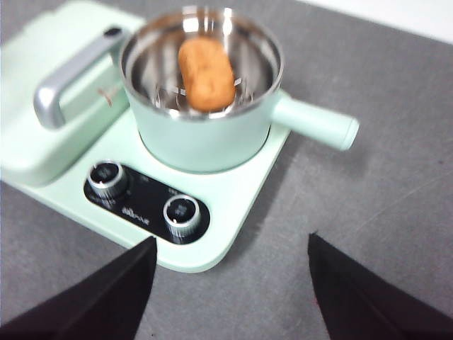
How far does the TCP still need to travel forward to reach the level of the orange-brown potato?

around 0.214 metres

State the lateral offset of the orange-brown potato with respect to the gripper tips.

left by 0.024 metres

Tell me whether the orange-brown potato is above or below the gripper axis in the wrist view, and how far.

up by 0.049 metres

